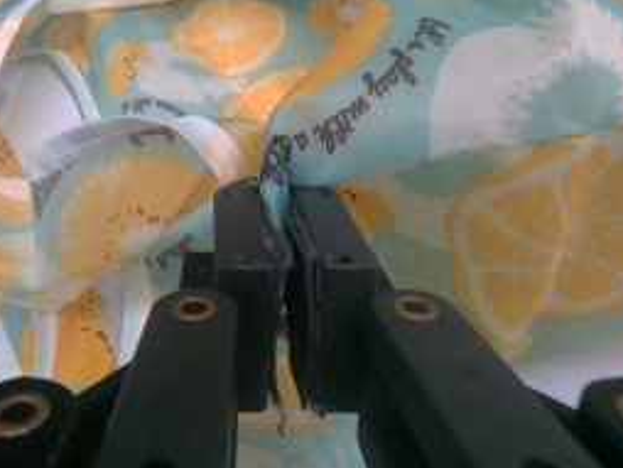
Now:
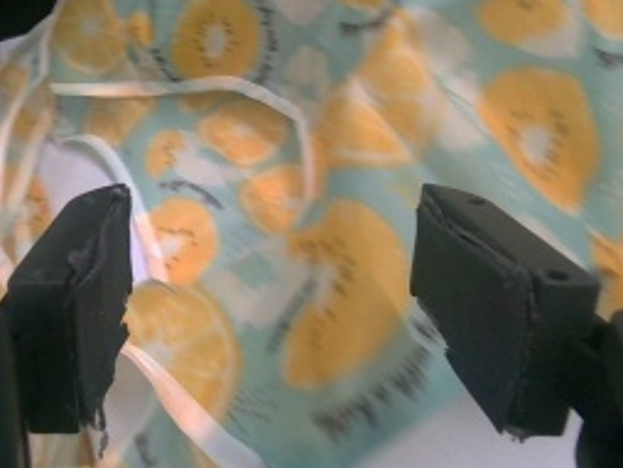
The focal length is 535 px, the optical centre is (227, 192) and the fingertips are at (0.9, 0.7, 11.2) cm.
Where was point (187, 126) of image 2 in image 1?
[156, 36]
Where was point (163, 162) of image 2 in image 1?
[125, 78]
